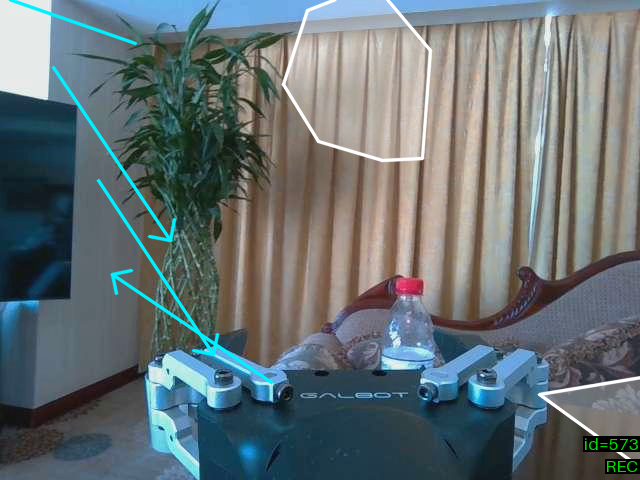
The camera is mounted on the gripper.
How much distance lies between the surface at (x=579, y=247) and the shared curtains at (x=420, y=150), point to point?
Best guess: 3 ft.
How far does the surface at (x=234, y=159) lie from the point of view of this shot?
Roughly 6 ft from the viewpoint.
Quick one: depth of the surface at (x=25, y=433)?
I'd say 7 ft.
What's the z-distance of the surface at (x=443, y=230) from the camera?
That's 8 ft.
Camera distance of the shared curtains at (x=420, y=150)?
Estimated at 8 ft.
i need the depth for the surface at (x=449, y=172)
8 ft or so.
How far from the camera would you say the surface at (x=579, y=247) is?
Somewhere near 7 ft.
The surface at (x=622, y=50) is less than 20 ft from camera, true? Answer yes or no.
Yes.
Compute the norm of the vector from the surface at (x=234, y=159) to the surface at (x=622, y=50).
~7 ft
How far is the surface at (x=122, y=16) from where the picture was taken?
8 ft, roughly.
